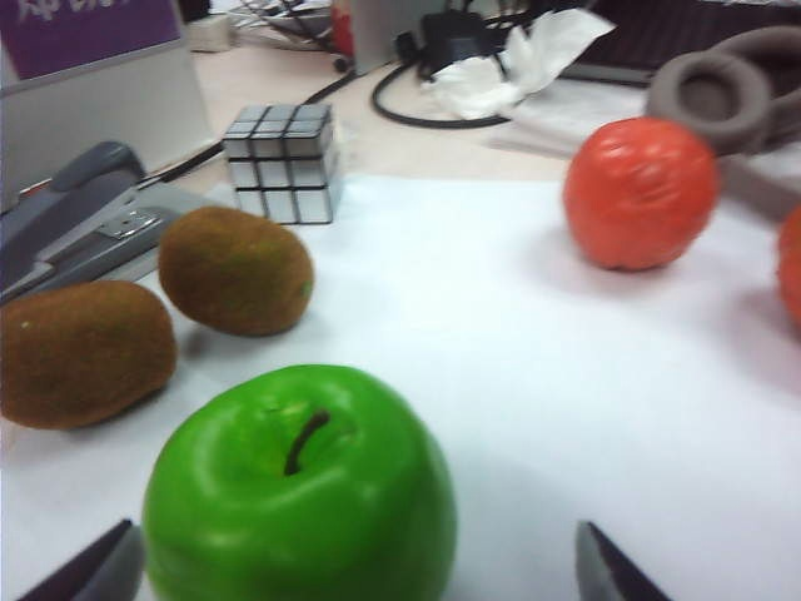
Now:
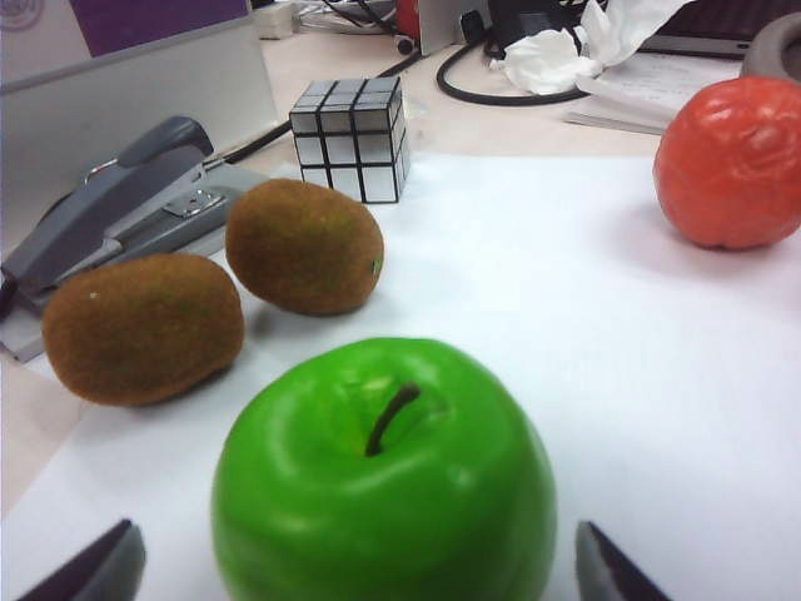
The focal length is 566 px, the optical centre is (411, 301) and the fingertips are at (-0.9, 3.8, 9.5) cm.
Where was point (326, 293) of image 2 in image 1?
[257, 316]
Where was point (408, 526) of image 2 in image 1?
[317, 537]
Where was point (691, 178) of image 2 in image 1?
[591, 208]
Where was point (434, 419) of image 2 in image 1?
[344, 440]
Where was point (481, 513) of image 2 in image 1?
[381, 523]
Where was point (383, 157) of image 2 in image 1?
[315, 181]
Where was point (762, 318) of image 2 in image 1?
[653, 333]
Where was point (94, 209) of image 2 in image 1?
[24, 234]
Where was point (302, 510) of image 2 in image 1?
[223, 526]
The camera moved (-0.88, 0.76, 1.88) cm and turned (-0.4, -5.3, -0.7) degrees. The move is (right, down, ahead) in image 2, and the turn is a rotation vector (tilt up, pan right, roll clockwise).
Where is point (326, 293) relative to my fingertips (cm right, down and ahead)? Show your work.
Match in image 1: (257, 316)
Lens distortion: small
Corrected for the turn = (257, 316) rotated by (0.4, 5.3, 0.7) degrees = (312, 310)
Parallax in y = 310 − 293 = 17 px
Pixels from centre = 310 − 301 = 9 px
Depth = (focal length × move down − pixels from centre × move ahead) / parallax = (566 × 0.76 − 9 × 1.88) / 17 = (430.16 − 16.92) / 17 = 413.24 / 17 = 24.3 cm
Right of the camera = (x − centre x) × depth / focal length = (326 − 411) × 24.3 / 566 = -3.6 cm
Down from the camera = (y − centre y) × depth / focal length = (293 − 301) × 24.3 / 566 = -0.3 cm
Offset = (right, down, depth) − fingertips = (-3.6, -0.3, 24.3) − (-0.9, 3.8, 9.5) = (-2.7, -4.1, 14.8) cm
Between the fingers? no
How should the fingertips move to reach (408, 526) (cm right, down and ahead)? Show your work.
Match in image 1: (317, 537)
Lens distortion: small
Corrected for the turn = (317, 537) rotated by (0.4, 5.3, 0.7) degrees = (368, 529)
Parallax in x = 368 − 408 = -40 px
Pixels from centre = 368 − 411 = -43 px
Depth = (focal length × move right − pixels from centre × move ahead) / parallax = (566 × (-0.88) − (-43) × 1.88) / (-40) = (-498.08 − (-80.84)) / (-40) = -417.24 / (-40) = 10.4 cm
Right of the camera = (x − centre x) × depth / focal length = (408 − 411) × 10.4 / 566 = -0.1 cm
Down from the camera = (y − centre y) × depth / focal length = (526 − 301) × 10.4 / 566 = 4.1 cm
Offset = (right, down, depth) − fingertips = (-0.1, 4.1, 10.4) − (-0.9, 3.8, 9.5) = (0.8, 0.3, 0.9) cm
Between the fingers? maybe
